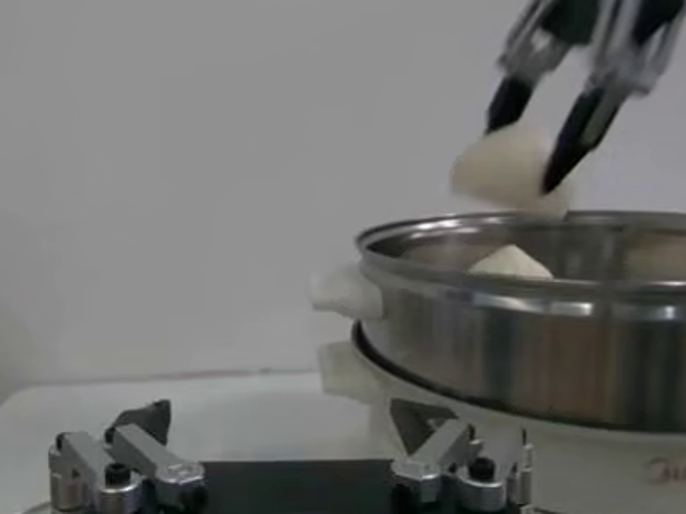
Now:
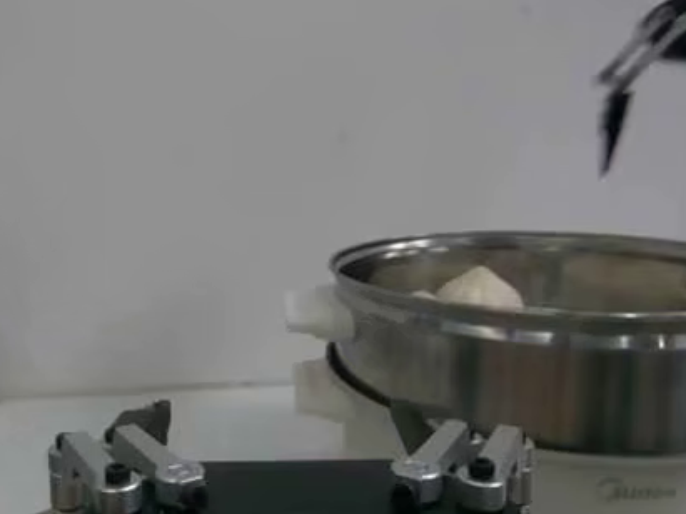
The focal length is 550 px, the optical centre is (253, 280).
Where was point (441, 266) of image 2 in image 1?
[471, 246]
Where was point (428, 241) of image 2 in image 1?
[457, 221]
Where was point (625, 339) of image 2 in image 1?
[671, 310]
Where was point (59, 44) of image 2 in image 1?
[76, 27]
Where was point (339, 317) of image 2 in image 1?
[367, 294]
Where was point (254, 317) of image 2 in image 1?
[274, 304]
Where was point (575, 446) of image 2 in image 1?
[617, 423]
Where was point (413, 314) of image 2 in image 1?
[443, 288]
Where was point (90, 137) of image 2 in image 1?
[108, 121]
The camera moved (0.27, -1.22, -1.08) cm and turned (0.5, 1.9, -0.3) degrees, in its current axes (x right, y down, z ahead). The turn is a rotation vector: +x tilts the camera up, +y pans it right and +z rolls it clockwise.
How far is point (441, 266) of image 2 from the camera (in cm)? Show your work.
Same point in image 1: (471, 246)
Lens distortion: small
Corrected for the turn = (471, 246) rotated by (-0.5, -1.9, 0.3) degrees = (450, 252)
Parallax in y = 252 - 266 = -14 px
Pixels from centre = 252 - 280 = -28 px
Depth = (focal length × move down - pixels from centre × move ahead) / parallax = (550 × (-1.22) - (-28) × (-1.08)) / (-14) = (-671 - 30.24) / (-14) = -701.24 / (-14) = 50.1 cm
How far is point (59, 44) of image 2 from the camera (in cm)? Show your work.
Same point in image 1: (76, 27)
Lens distortion: small
Corrected for the turn = (76, 27) rotated by (-0.5, -1.9, 0.3) degrees = (58, 29)
Parallax in y = 29 - 44 = -15 px
Pixels from centre = 29 - 280 = -251 px
Depth = (focal length × move down - pixels from centre × move ahead) / parallax = (550 × (-1.22) - (-251) × (-1.08)) / (-15) = (-671 - 271.08) / (-15) = -942.08 / (-15) = 62.8 cm
